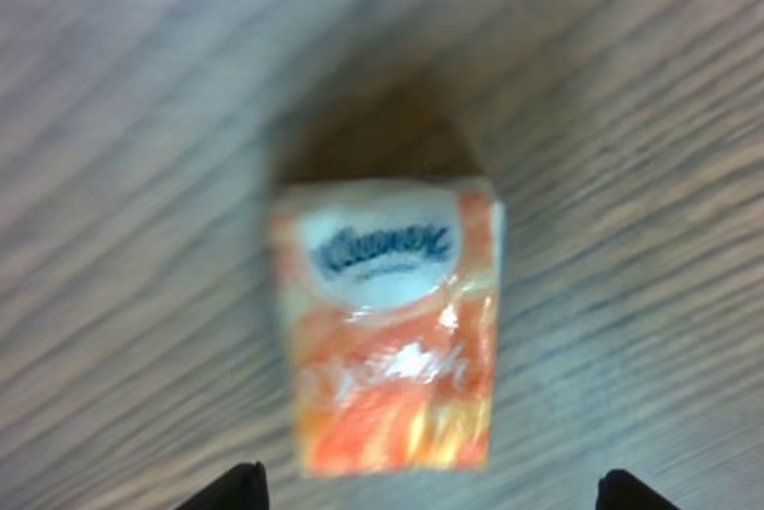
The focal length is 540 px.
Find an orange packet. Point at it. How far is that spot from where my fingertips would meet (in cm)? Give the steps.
Where the fingertips would meet: at (436, 495), depth ~ 9.5 cm
Orange packet: at (384, 243), depth ~ 11.4 cm
Forward = object depth - fingertip depth = 11.4 - 9.5 = 1.9 cm
Right of the fingertips ~ -1.1 cm
Down from the fingertips ~ -4.6 cm
Distance = sqrt(forward**2 + right**2 + down**2) = sqrt(1.9**2 + (-1.1)**2 + (-4.6)**2) = 5.1 cm
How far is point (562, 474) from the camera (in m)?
0.183
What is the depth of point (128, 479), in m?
0.171
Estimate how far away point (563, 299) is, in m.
0.155
